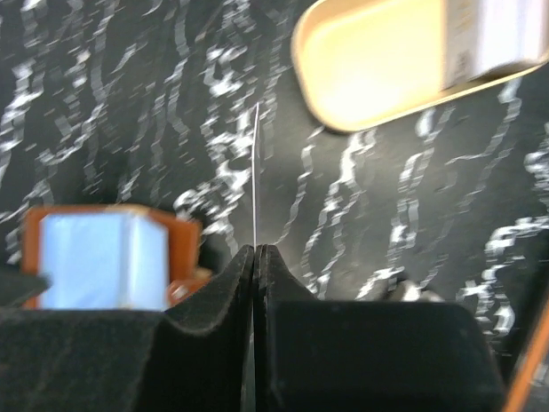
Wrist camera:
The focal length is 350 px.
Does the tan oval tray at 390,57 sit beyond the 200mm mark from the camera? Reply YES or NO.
YES

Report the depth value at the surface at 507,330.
Measured from the camera, the surface at 507,330 is 314mm away.

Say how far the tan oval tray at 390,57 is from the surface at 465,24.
A string stretched from the tan oval tray at 390,57 to the surface at 465,24 would measure 58mm.

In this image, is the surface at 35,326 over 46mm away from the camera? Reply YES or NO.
NO

